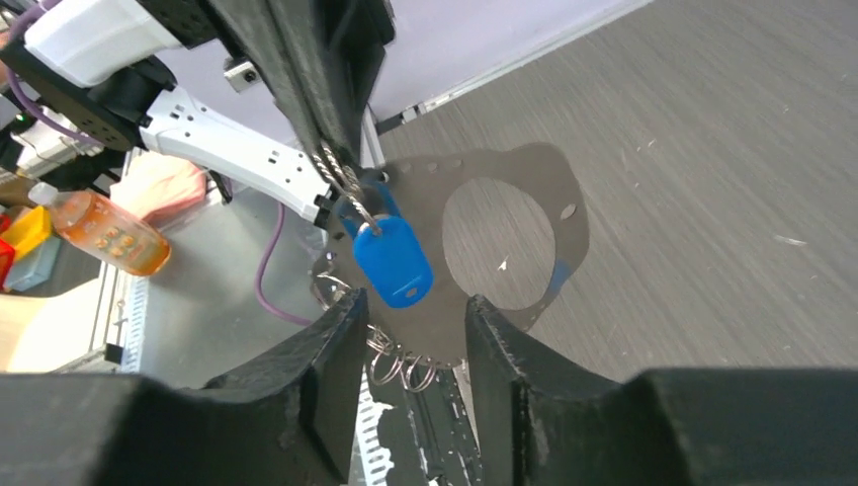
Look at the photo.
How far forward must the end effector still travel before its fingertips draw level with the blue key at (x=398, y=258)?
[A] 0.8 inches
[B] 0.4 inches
[B]
